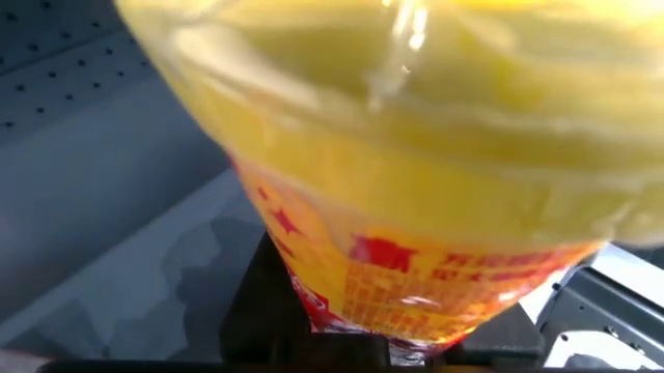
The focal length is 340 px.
| camera depth of the surface at [66, 262] | 234 mm |
| depth of the surface at [37, 56] | 268 mm |
| straight-line distance the surface at [226, 190] to the surface at [136, 249] | 78 mm |
| depth of the surface at [191, 126] | 313 mm |
| the surface at [191, 126] → the surface at [178, 266] length | 136 mm |
| line length the surface at [89, 190] to the surface at [66, 262] | 61 mm |
